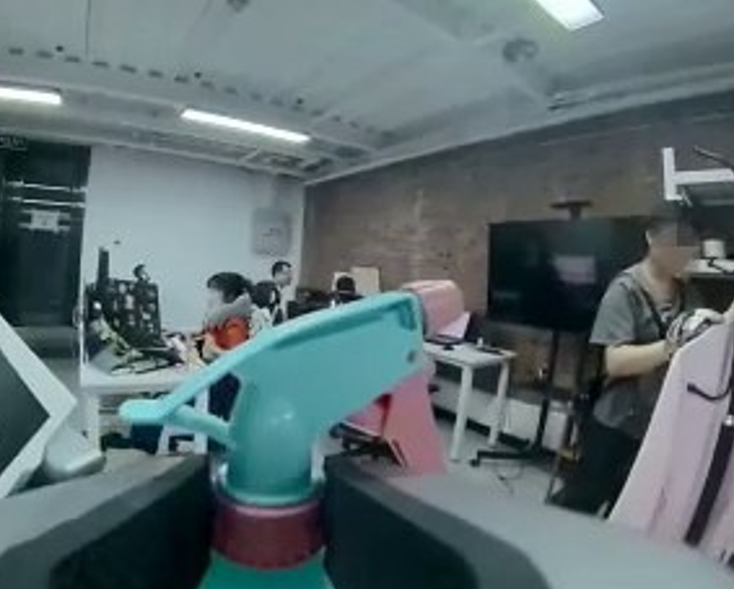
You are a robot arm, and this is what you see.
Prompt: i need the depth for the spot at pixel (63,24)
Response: Somewhere near 193.5 cm.

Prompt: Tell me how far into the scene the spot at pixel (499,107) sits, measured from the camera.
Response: The spot at pixel (499,107) sits about 354.1 cm away.

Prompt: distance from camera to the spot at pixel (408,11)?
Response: Its depth is about 208.1 cm.

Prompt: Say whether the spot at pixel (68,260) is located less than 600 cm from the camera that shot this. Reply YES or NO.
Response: YES

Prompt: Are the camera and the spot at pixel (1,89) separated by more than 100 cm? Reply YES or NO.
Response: YES

